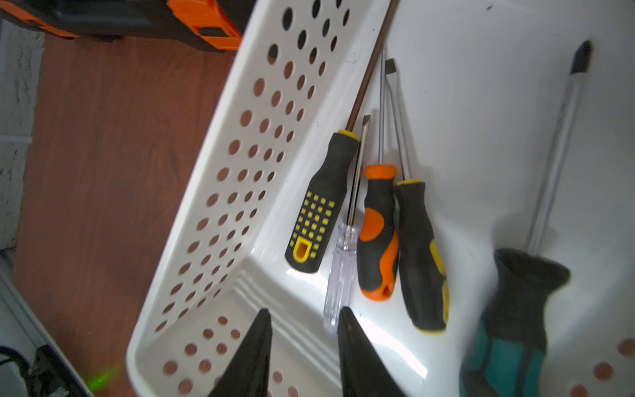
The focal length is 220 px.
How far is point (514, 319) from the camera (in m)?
0.112
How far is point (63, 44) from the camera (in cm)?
28.0
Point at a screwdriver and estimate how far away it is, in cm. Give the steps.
Position in the image: (422, 268)
Opposite edges: (385, 63), (432, 331)
Apparent span = √((432 − 385)² + (331 − 63)²) = 272 px
True span ≈ 15.4 cm
Depth = focal length × true span / apparent span = 220 × 15.4 / 272 = 12.5 cm
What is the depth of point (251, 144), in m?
0.122
